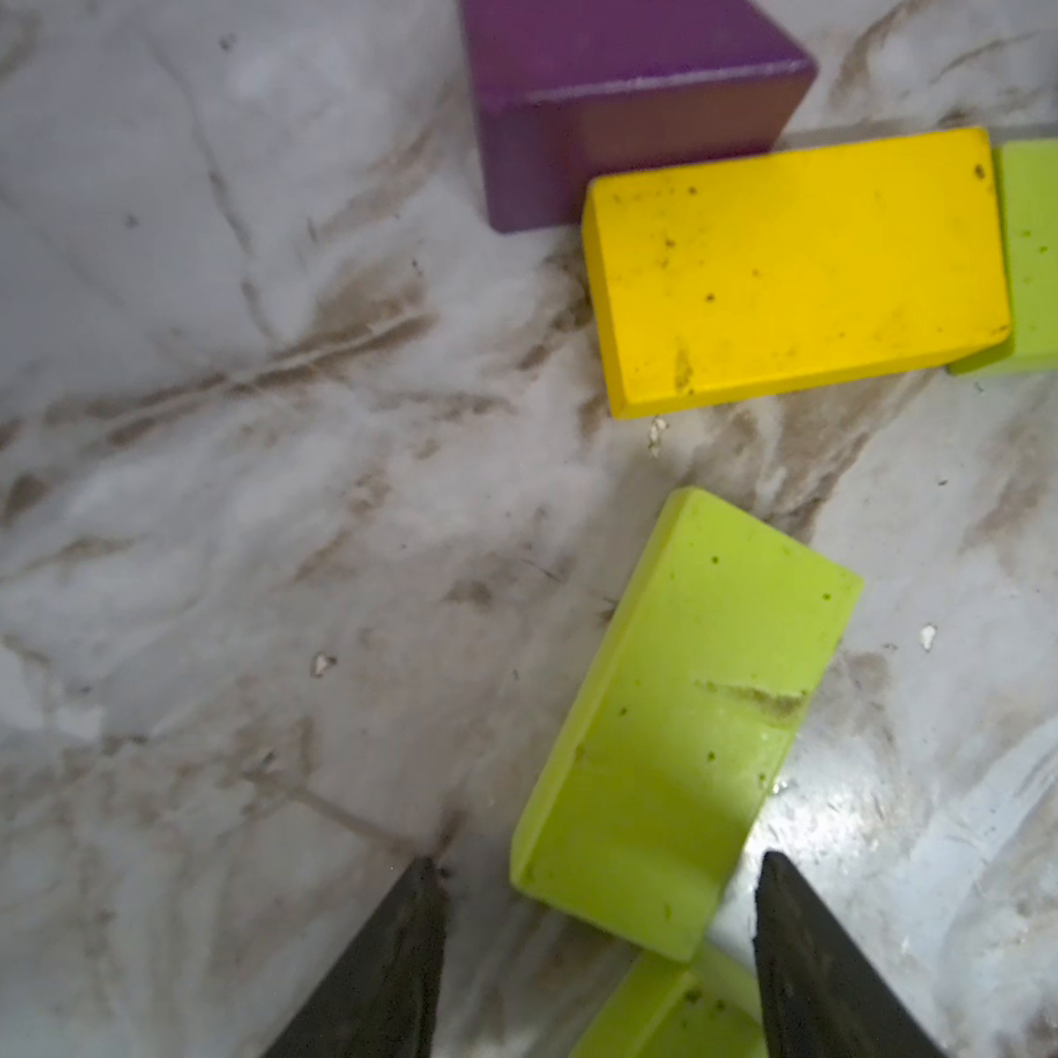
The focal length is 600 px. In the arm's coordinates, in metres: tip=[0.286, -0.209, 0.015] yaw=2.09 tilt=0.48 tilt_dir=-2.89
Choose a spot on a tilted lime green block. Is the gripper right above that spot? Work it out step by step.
Tilted lime green block: at (684, 724)
Where the gripper would land: (597, 886)
Error right in the image ≈ 0.012 m
Error up in the image ≈ 0.027 m
Image right, in the arm's axes = (cos(yaw), sin(yaw)) = (cos(2.09), sin(2.09)) = (-0.496, 0.868)
Image up, in the arm's axes = (-sin(yaw), cos(yaw)) = (-0.868, -0.496)
Move = error right × image right + error up × image up = 0.012 × (-0.496, 0.868) + 0.027 × (-0.868, -0.496) = (-0.029, -0.003) m
Goal = tip + move = (0.286, -0.209) + (-0.029, -0.003) = (0.257, -0.212) m
Distance to move = √((-0.029)² + (-0.003)²) = 0.029 m
Lined up (within 0.02 m)? 0.029 ≥ 0.02, so no
